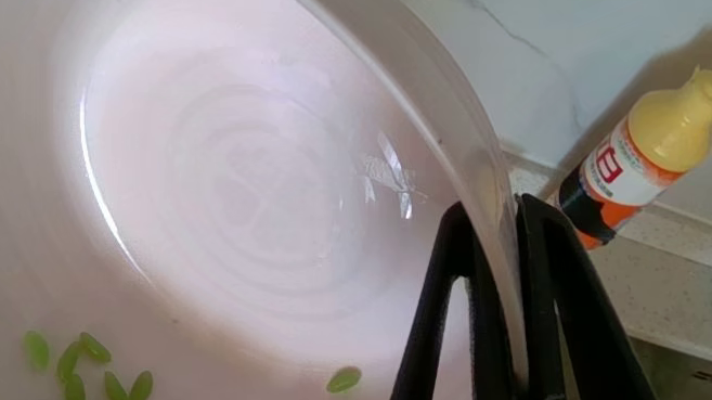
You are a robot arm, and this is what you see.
[request] So how far is the point at (x=683, y=9) from the point at (x=596, y=132) in metres? Answer in a sentence.
[reply] It comes to 0.122 meters.
[request] So how far is the point at (x=665, y=134) from the point at (x=495, y=56) in metres? Answer in a sentence.
[reply] It comes to 0.137 meters.
[request] So how far is the point at (x=181, y=218) from the point at (x=677, y=296) in metres? Answer in a sentence.
[reply] It comes to 0.530 meters.
